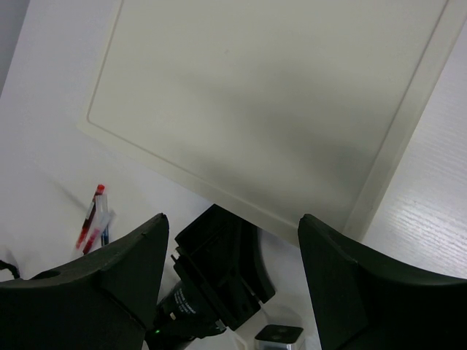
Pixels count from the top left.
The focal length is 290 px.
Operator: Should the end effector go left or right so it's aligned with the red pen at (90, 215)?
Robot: Left for the red pen at (90, 215).
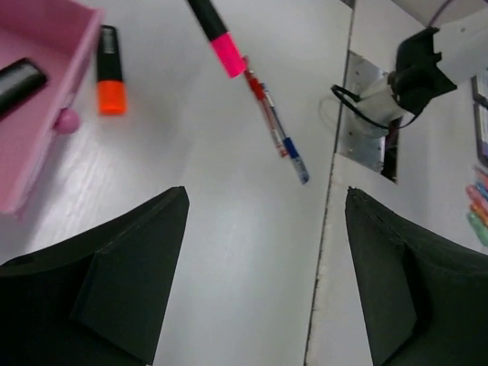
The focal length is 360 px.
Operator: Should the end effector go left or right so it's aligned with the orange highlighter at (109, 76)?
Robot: Left for the orange highlighter at (109, 76).
